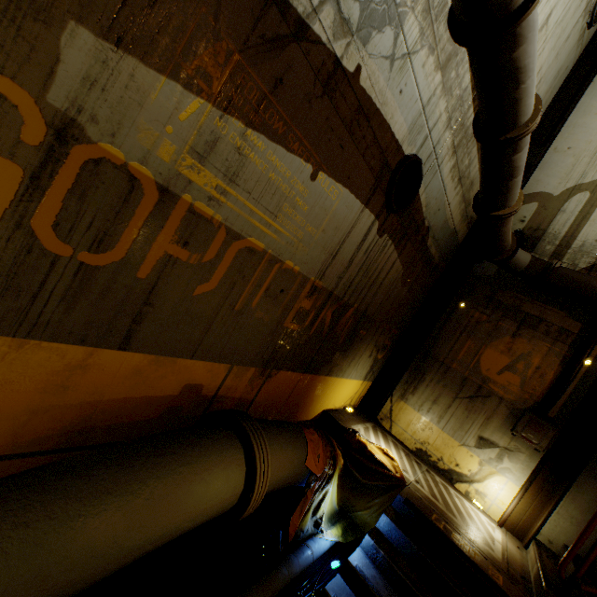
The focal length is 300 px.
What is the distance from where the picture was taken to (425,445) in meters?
6.85

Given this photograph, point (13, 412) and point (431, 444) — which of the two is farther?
point (431, 444)

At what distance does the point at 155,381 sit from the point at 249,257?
155cm

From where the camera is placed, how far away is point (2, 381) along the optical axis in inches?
81.9

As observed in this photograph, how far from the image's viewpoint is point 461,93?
4367mm

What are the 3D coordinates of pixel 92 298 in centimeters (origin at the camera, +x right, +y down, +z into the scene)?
(-154, 0, 224)

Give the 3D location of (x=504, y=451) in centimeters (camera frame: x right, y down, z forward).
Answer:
(419, 312, 607)

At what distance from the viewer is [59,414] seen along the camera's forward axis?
97.0 inches

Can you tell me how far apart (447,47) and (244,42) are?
2981 mm

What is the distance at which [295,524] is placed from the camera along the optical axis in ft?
12.1

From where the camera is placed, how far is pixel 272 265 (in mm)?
3352

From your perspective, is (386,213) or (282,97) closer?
(282,97)

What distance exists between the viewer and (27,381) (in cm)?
219

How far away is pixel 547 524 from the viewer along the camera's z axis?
5.48m

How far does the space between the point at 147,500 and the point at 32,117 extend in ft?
7.70

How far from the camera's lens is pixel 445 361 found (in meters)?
7.09

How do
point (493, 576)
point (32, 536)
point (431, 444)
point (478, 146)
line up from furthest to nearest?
point (431, 444) → point (478, 146) → point (493, 576) → point (32, 536)

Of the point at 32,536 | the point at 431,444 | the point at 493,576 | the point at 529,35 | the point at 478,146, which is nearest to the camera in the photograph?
the point at 32,536

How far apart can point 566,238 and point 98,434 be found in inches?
350

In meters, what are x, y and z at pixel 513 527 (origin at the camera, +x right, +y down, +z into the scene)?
(4.09, 4.35, 5.67)

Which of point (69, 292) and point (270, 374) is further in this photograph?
point (270, 374)

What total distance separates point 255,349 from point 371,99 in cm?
316

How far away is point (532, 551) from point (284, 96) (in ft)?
25.4
